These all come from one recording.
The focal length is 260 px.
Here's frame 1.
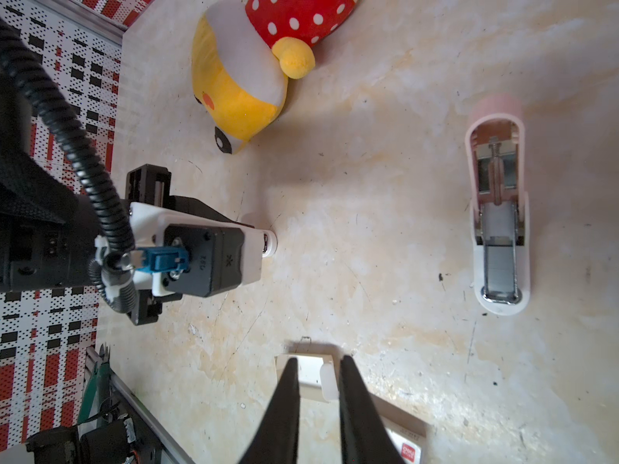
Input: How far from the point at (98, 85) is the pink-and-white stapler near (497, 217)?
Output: 34.7 in
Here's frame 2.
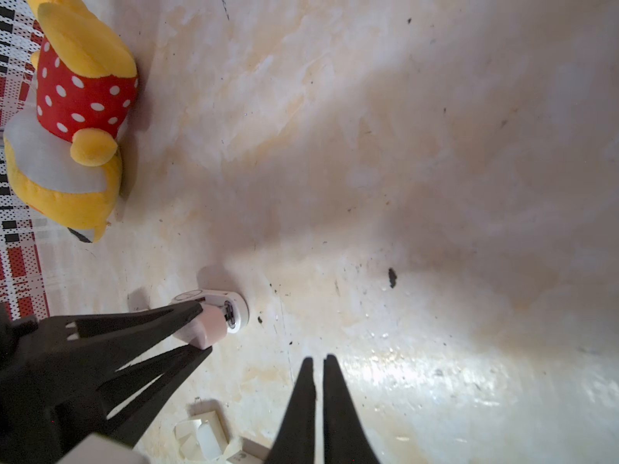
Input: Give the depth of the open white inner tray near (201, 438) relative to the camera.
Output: 8.6 in
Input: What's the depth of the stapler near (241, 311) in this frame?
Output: 7.4 in
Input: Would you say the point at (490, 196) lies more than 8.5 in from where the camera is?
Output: No
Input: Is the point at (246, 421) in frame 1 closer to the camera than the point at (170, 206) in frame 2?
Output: No
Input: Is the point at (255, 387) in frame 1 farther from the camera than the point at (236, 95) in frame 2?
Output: Yes
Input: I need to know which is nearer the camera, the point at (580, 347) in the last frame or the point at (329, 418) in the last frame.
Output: The point at (329, 418) in the last frame
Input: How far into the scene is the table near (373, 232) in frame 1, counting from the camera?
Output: 8.3 in
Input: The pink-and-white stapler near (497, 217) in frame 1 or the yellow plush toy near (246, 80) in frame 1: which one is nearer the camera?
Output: The pink-and-white stapler
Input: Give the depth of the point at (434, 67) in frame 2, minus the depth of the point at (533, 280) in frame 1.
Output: -1.7 in
